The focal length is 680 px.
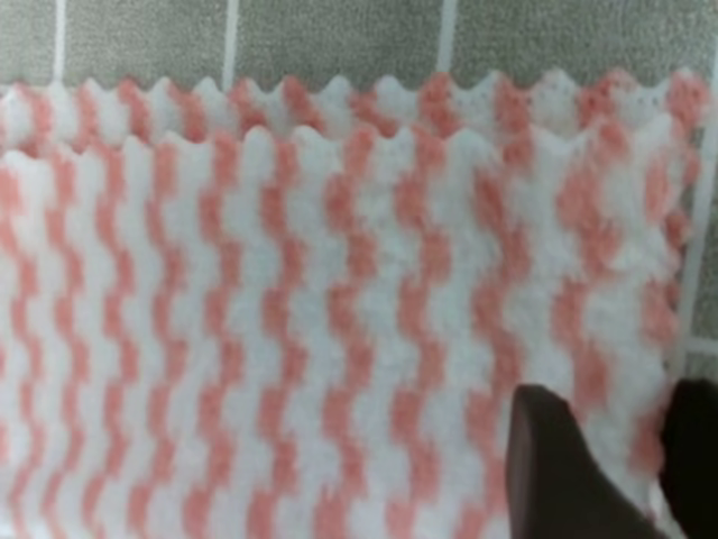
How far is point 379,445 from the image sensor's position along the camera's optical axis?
143mm

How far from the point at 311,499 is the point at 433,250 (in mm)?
61

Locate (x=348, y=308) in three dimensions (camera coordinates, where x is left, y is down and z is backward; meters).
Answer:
(0.000, 0.004, -0.142)

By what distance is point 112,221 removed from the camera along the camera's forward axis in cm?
16.2

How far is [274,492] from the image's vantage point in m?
0.154

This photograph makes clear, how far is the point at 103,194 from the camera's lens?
6.36 inches

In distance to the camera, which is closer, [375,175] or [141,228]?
[375,175]

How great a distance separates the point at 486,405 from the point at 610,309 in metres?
0.030

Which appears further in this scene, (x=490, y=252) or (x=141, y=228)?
(x=141, y=228)

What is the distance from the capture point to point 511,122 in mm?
127

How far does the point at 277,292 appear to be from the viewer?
0.485 feet

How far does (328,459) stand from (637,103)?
0.093 meters

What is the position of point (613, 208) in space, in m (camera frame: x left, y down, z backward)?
(-0.047, -0.014, -0.121)

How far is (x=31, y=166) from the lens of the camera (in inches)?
6.63

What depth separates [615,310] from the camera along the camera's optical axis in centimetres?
12.3

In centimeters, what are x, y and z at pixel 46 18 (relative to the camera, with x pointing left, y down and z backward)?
(7.3, -6.5, -16.6)

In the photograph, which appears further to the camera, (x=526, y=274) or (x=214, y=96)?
(x=214, y=96)

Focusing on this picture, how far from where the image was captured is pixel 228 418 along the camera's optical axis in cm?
15.5

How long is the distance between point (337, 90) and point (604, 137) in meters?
0.053

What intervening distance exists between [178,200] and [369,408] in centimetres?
6.3

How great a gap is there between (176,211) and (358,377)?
56mm
